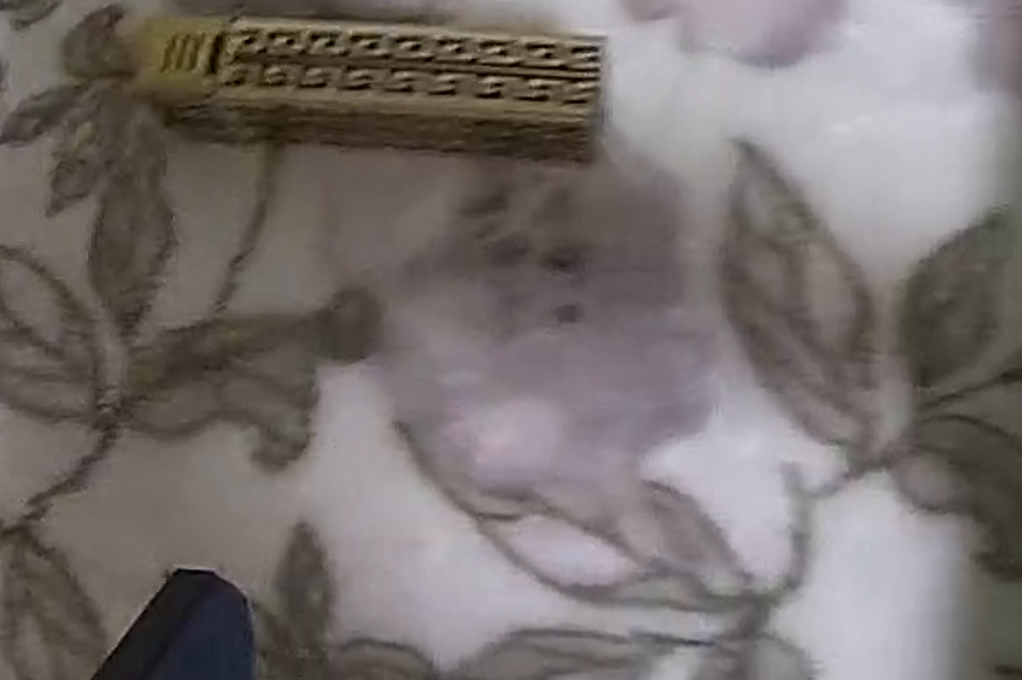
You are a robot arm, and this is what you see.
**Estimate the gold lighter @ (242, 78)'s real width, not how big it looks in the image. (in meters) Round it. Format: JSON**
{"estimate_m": 0.02}

